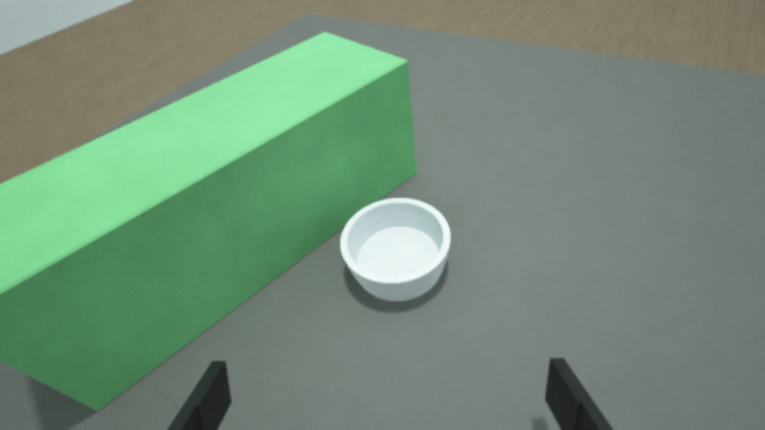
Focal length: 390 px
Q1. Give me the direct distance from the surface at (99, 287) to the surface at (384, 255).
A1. 11.3 centimeters

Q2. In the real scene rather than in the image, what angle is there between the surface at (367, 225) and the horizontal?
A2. 81°

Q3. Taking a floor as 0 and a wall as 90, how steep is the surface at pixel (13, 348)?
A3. 90°

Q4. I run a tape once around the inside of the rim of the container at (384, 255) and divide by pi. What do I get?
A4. 4.4 centimeters

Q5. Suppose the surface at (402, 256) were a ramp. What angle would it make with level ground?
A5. 0°

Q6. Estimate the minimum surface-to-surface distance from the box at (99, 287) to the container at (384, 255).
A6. 1.5 centimeters

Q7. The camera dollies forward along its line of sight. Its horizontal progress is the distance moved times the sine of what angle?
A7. 44°

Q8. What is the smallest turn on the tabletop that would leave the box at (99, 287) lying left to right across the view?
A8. 43°

